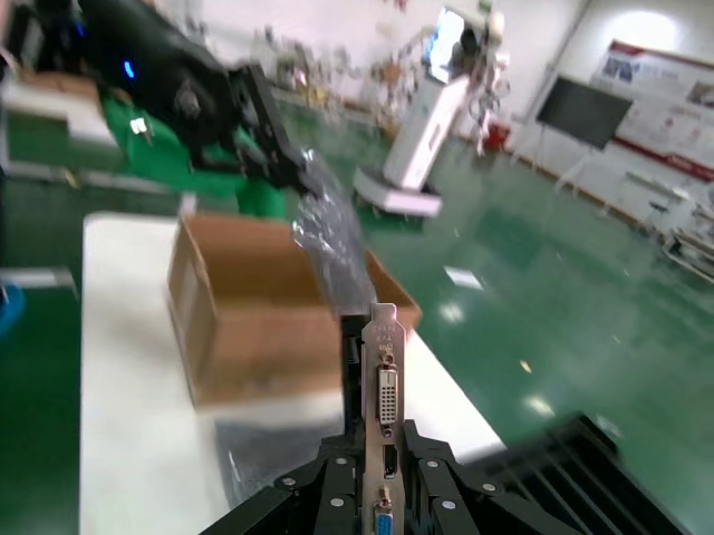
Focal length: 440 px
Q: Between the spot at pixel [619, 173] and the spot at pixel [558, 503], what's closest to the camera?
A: The spot at pixel [558, 503].
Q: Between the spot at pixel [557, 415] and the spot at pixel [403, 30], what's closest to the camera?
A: The spot at pixel [557, 415].
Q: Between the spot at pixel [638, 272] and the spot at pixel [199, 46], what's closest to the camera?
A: The spot at pixel [199, 46].
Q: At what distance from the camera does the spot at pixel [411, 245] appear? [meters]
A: 3.19 m.
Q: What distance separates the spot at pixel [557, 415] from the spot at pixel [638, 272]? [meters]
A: 3.42 m.
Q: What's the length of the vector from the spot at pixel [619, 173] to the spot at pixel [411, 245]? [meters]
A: 4.35 m.
